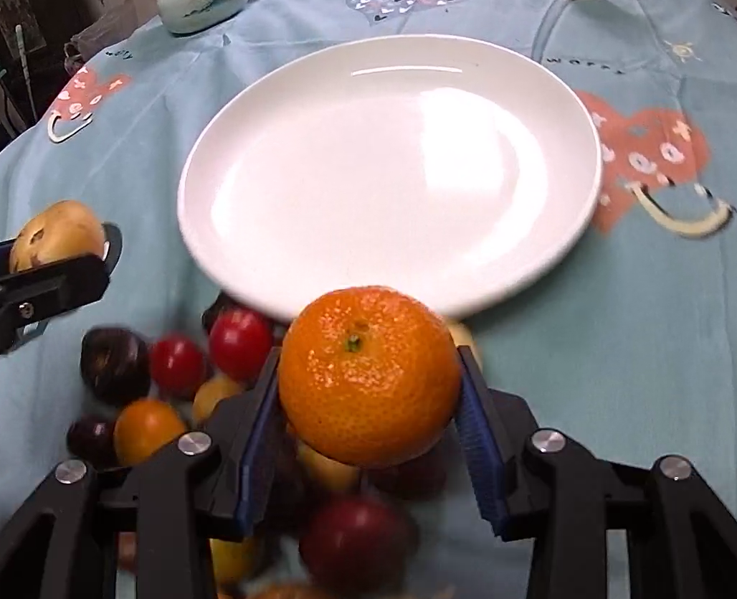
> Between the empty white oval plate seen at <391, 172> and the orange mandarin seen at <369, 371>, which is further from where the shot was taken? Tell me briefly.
The empty white oval plate, by depth.
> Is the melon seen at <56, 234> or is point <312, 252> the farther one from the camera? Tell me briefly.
Point <312, 252> lies farther out.
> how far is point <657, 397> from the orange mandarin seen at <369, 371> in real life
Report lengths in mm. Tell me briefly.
It's about 155mm.
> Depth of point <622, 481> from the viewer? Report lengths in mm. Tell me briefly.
69mm from the camera.
